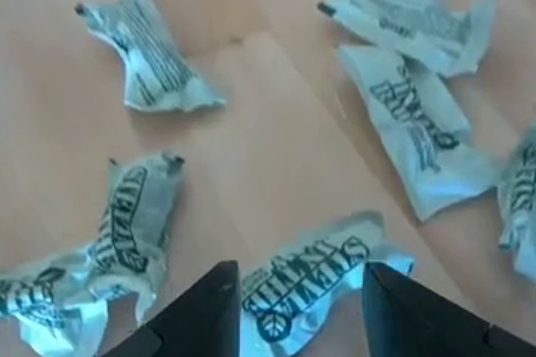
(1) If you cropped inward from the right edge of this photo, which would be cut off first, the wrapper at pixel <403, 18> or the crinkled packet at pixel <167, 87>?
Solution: The wrapper.
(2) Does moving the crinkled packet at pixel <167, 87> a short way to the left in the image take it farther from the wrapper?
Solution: Yes.
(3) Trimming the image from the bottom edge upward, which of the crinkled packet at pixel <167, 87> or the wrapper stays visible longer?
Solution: The wrapper.
